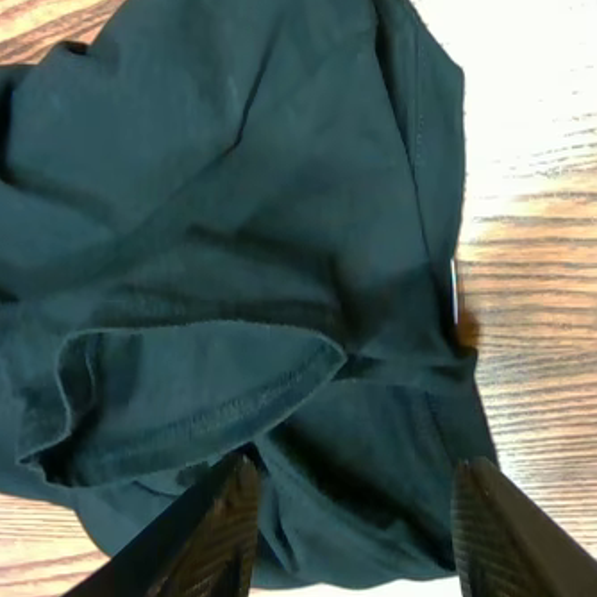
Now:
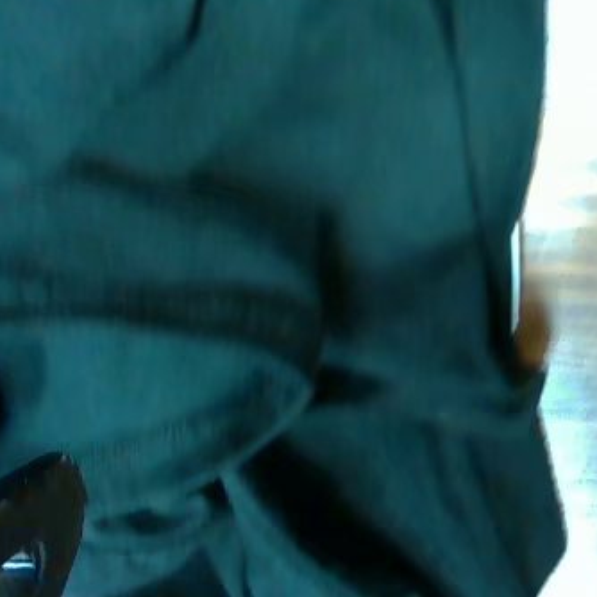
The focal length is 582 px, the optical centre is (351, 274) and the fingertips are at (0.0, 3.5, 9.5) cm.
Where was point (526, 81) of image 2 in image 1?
[454, 171]
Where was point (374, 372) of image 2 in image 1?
[370, 354]
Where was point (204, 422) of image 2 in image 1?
[263, 394]
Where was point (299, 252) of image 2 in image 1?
[323, 279]
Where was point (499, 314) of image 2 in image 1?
[445, 316]
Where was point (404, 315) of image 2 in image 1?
[387, 319]
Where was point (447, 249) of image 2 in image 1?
[411, 276]
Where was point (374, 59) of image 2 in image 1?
[359, 159]
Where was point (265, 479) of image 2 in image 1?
[287, 441]
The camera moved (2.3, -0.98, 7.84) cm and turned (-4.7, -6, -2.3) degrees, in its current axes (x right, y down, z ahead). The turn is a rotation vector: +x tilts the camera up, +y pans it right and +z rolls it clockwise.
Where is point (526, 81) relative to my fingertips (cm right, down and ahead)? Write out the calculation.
Match in image 1: (454, 171)
Lens distortion: small
Without the rotation = (454, 171) rotated by (4.7, 6, 2.3) degrees = (526, 123)
Disparity in y = 123 − 81 = 42 px
Pixels from centre = 123 − 274 = -151 px
Depth = (focal length × move down − pixels from centre × move ahead) / disparity = (582 × (-0.98) − (-151) × 7.84) / 42 = (-570.36 − (-1183.84)) / 42 = 613.48 / 42 = 14.6 cm
Right of the camera = (x − centre x) × depth / focal length = (526 − 351) × 14.6 / 582 = 4.4 cm
Down from the camera = (y − centre y) × depth / focal length = (81 − 274) × 14.6 / 582 = -4.8 cm
From the fingertips = (right, down, depth) − fingertips = (4.4, -4.8, 14.6) − (0.0, 3.5, 9.5) = (4.4, -8.3, 5.1) cm
Between the fingers? no
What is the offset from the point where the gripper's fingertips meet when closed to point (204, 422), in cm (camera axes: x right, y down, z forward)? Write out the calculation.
Match in image 1: (263, 394)
Lens distortion: small
Without the rotation = (263, 394) rotated by (4.7, 6, 2.3) degrees = (322, 342)
Disparity in x = 322 − 204 = 118 px
Pixels from centre = 322 − 351 = -29 px
Depth = (focal length × move right − pixels from centre × move ahead) / disparity = (582 × 2.3 − (-29) × 7.84) / 118 = (1338.6 − (-227.36)) / 118 = 1565.96 / 118 = 13.3 cm
Right of the camera = (x − centre x) × depth / focal length = (204 − 351) × 13.3 / 582 = -3.4 cm
Down from the camera = (y − centre y) × depth / focal length = (422 − 274) × 13.3 / 582 = 3.4 cm
From the fingertips = (right, down, depth) − fingertips = (-3.4, 3.4, 13.3) − (0.0, 3.5, 9.5) = (-3.4, -0.1, 3.8) cm
Between the fingers? no
